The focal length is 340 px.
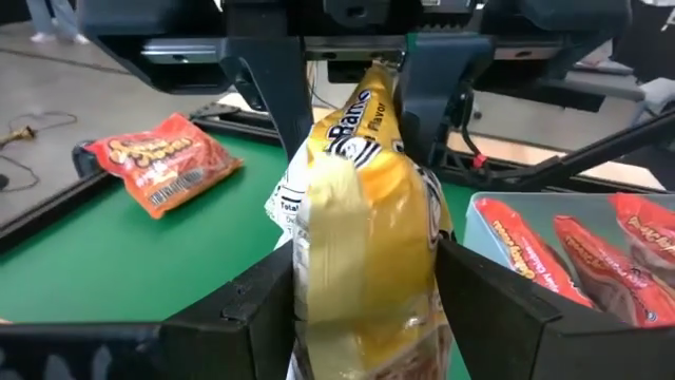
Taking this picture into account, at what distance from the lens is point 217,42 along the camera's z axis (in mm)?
123

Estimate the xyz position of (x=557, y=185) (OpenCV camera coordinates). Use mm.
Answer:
(287, -11, 447)

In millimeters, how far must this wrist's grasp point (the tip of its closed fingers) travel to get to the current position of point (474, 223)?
239

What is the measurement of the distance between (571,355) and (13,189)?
2.33 metres

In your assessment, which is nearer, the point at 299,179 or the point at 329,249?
the point at 329,249

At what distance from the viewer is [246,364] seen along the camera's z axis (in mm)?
56

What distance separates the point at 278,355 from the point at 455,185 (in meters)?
0.43

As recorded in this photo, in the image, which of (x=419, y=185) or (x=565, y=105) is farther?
(x=565, y=105)

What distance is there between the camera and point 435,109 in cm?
11.7

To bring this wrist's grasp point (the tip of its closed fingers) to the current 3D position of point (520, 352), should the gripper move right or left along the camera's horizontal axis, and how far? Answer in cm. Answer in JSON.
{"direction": "right", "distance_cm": 2.4}

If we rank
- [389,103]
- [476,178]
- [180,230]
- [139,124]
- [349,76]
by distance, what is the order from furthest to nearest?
1. [139,124]
2. [476,178]
3. [180,230]
4. [349,76]
5. [389,103]

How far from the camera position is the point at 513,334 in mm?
65

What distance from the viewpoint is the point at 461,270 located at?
8.5 cm

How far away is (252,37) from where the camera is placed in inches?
4.32

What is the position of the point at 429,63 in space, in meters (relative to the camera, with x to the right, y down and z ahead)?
(0.030, -0.043, 0.113)

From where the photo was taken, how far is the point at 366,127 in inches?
4.15

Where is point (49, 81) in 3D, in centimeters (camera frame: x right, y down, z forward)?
(-245.4, -94.0, 284.5)

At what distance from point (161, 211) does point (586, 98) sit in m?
0.86

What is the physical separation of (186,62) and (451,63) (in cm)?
9.8

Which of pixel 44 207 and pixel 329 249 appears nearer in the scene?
pixel 329 249

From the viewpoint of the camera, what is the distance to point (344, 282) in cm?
8.2

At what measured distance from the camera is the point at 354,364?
0.09m

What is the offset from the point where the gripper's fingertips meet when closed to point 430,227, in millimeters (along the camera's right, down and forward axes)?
(14, -10, -18)

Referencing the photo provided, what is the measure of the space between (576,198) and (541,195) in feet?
0.12

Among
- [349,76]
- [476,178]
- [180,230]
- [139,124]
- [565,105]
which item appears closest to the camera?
[349,76]

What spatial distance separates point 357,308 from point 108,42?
0.12 m

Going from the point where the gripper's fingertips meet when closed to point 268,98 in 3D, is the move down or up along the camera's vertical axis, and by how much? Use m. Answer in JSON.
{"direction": "up", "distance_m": 0.051}
